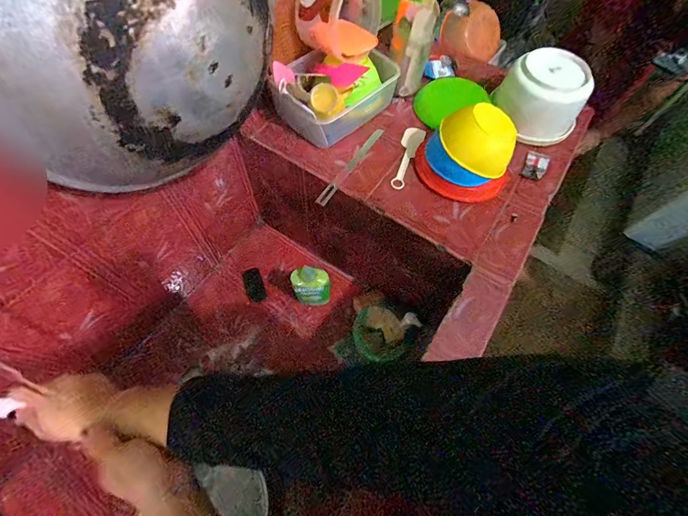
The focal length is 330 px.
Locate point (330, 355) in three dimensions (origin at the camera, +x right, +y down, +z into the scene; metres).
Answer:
(-0.039, 0.276, 0.929)

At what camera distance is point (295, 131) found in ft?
2.508

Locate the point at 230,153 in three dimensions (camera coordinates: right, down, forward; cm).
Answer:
(-28.3, -25.9, 81.6)

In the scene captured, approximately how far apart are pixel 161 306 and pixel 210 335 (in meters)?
0.159

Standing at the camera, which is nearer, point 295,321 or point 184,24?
point 184,24

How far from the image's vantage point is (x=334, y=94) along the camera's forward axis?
0.654 metres

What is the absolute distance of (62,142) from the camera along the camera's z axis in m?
0.397

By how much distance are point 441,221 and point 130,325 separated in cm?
76.4

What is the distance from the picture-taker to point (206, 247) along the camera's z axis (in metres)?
0.905

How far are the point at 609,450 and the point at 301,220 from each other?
0.807 meters

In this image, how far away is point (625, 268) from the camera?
15.20 inches

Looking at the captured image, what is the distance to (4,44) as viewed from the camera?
304mm

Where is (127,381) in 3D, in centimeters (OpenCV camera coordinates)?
(-51.3, 29.3, 77.8)

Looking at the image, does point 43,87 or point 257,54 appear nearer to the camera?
point 43,87

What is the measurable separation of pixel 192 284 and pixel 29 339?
35.2 cm

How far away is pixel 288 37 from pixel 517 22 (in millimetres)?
1034

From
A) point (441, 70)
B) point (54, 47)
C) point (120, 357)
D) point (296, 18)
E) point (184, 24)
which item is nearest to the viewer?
point (54, 47)

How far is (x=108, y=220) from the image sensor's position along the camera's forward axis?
643 mm

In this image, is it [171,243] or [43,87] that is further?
[171,243]

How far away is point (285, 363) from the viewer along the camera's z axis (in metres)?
0.941

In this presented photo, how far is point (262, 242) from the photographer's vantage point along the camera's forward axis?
102.4 centimetres

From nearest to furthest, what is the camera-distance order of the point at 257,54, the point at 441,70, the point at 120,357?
the point at 257,54, the point at 120,357, the point at 441,70

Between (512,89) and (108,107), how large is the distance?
0.850m
